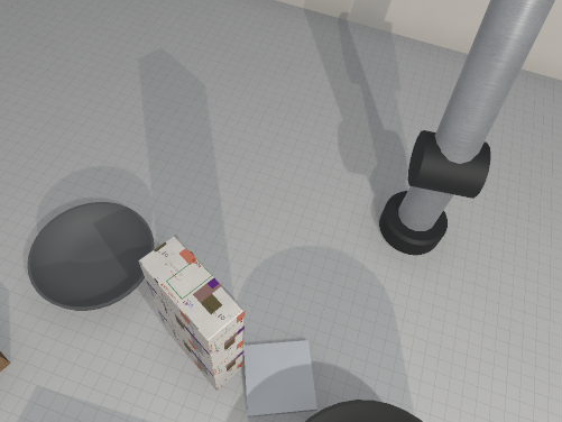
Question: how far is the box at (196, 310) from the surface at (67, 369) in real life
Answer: The distance is about 23.0 cm.

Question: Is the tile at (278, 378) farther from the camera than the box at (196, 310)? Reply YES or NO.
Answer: YES

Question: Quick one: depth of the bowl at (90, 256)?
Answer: That's 57.4 cm.

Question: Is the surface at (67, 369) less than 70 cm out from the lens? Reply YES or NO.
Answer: YES

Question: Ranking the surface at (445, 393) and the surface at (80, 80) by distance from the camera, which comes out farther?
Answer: The surface at (80, 80) sits farther back.

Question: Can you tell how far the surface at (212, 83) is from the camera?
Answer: Approximately 75.3 cm.

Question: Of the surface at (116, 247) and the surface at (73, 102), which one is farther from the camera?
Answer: Farther: the surface at (73, 102)

